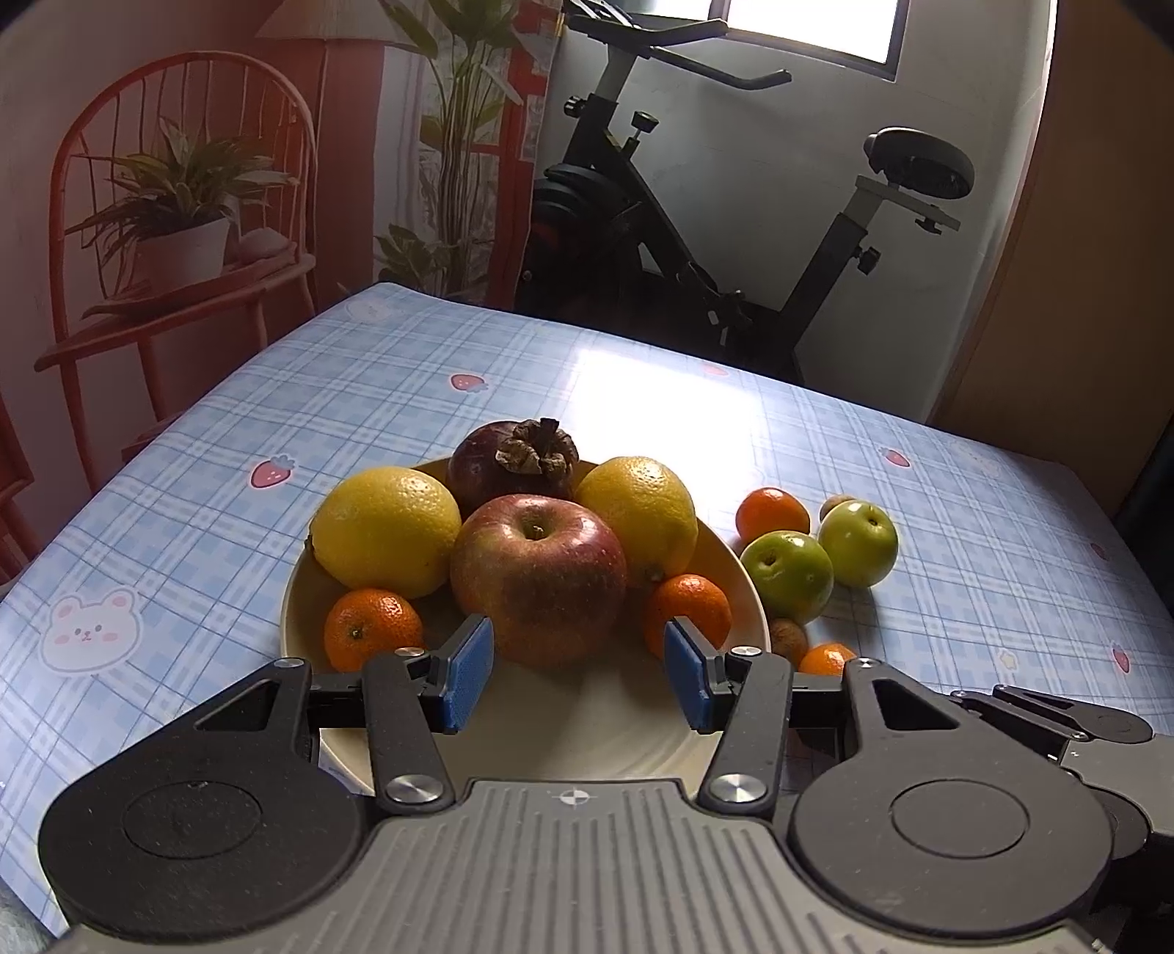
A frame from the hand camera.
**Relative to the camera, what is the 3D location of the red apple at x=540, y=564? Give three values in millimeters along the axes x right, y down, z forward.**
(-13, 22, 175)

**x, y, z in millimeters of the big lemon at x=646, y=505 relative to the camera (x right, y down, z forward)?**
(26, 4, 218)

